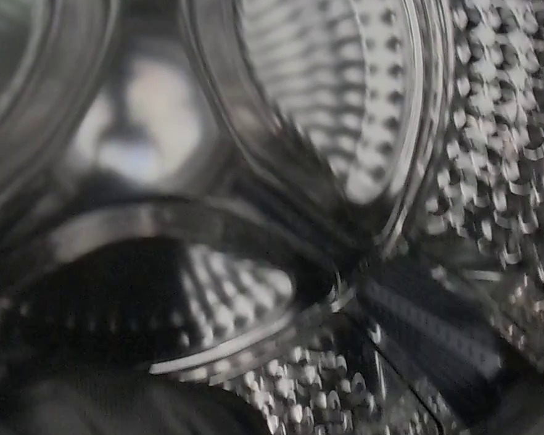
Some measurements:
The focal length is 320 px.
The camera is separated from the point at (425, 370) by 21.7 centimetres.
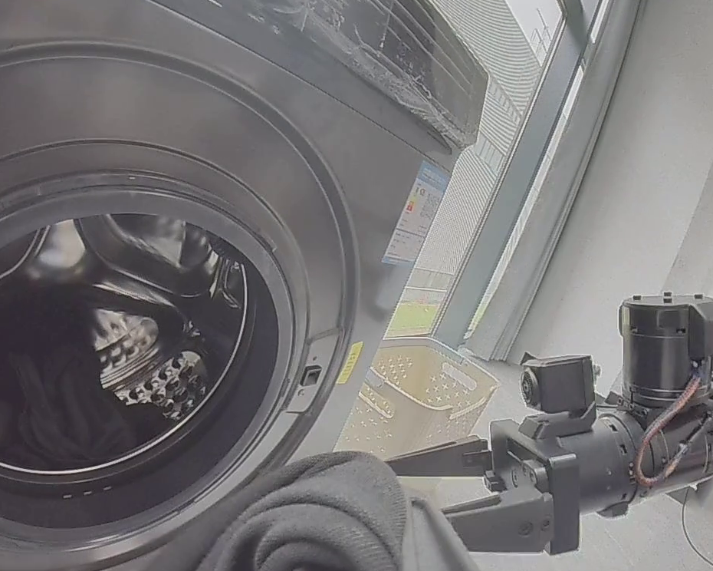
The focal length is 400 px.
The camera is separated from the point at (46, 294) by 42.0 centimetres.
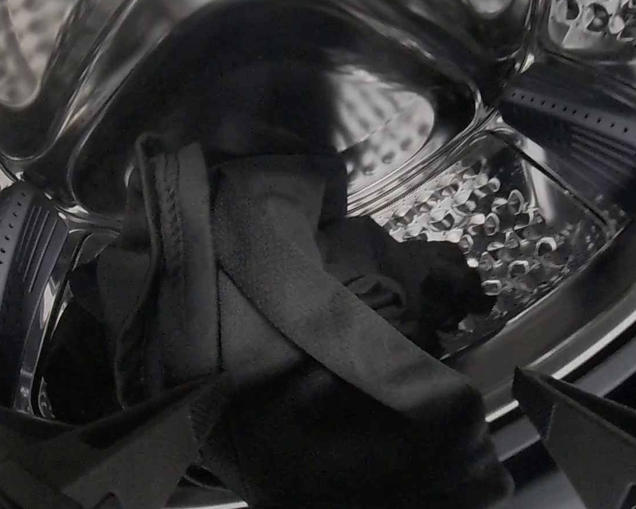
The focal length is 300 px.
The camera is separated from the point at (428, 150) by 26.1 centimetres.
